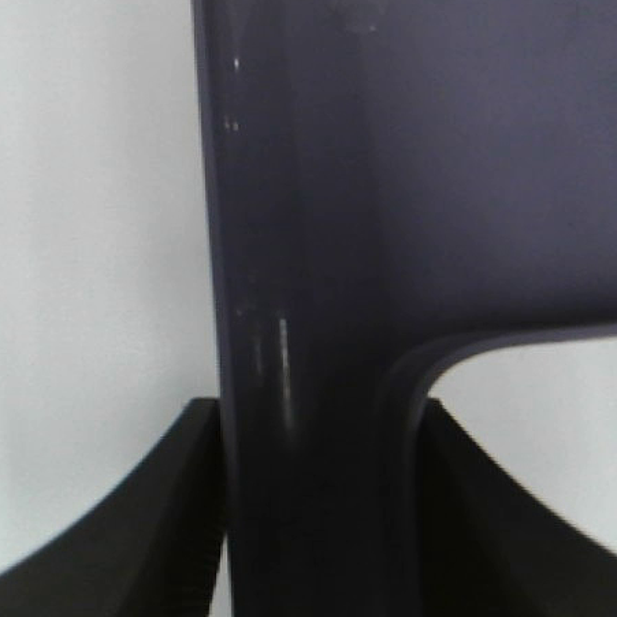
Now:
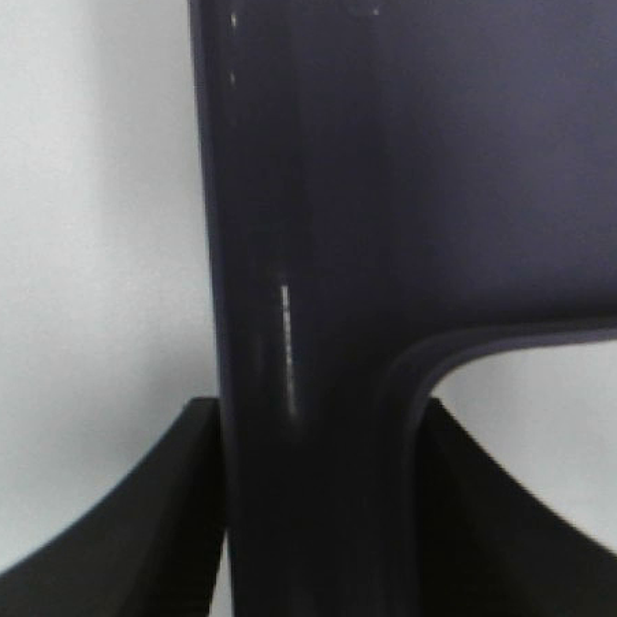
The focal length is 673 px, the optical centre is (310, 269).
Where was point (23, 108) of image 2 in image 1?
[58, 185]
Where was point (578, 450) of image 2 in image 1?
hidden
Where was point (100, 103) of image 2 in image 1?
[117, 181]
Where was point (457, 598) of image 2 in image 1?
on the gripper
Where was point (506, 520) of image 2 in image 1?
on the gripper
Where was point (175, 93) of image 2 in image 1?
[174, 175]
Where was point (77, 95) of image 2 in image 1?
[100, 175]
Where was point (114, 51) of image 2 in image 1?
[129, 143]
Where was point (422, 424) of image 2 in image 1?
on the gripper
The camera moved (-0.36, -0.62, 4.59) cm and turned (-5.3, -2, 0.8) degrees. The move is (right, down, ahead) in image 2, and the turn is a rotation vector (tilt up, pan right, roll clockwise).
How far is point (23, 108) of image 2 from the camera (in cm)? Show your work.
Match in image 1: (58, 185)
Lens distortion: small
Without the rotation = (58, 185) rotated by (5.3, 2, -0.8) degrees = (79, 126)
Shift in x = 79 - 23 = 56 px
Pixels from centre = 79 - 310 = -231 px
Depth = (focal length * move right - pixels from centre * move ahead) / shift = (673 * (-0.36) - (-231) * 4.59) / 56 = (-242.28 - (-1060.29)) / 56 = 818.01 / 56 = 14.6 cm
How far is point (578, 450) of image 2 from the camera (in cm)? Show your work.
Match in image 1: hidden, so can't triangulate
Estimated depth ~ 16.0 cm
